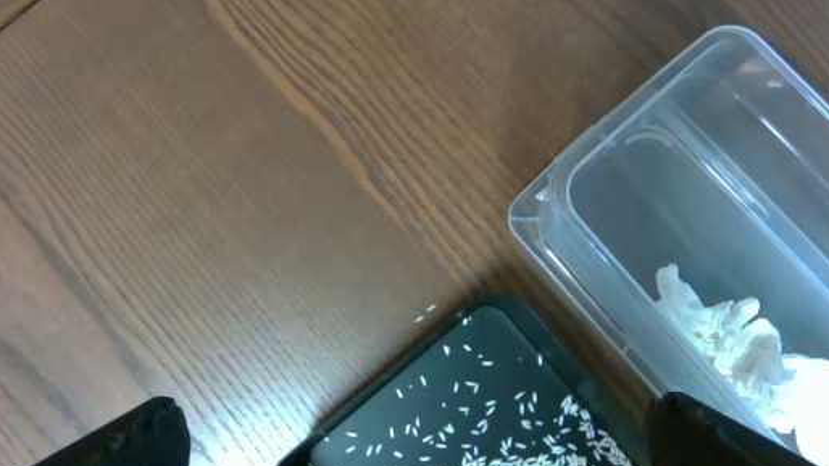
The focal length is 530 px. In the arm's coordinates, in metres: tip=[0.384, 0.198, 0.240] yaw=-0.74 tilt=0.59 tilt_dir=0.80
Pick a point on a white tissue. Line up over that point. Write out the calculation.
White tissue: at (799, 389)
Spot straight below the gripper: (403, 339)
Gap right in the picture ≈ 0.227 m
Gap up in the picture ≈ -0.025 m
Picture right, in the arm's axes = (cos(yaw), sin(yaw)) = (cos(-0.74), sin(-0.74)) = (0.738, -0.674)
Picture up, in the arm's axes = (-sin(yaw), cos(yaw)) = (0.674, 0.738)
Move = gap right × picture right + gap up × picture up = 0.227 × (0.738, -0.674) + (-0.025) × (0.674, 0.738) = (0.151, -0.171) m
Goal = tip + move = (0.384, 0.198) + (0.151, -0.171) = (0.535, 0.027) m
Distance to move = √(0.151² + (-0.171)²) = 0.228 m
Lined up to begin with (within 0.02 m)? 0.228 ≥ 0.02, so no
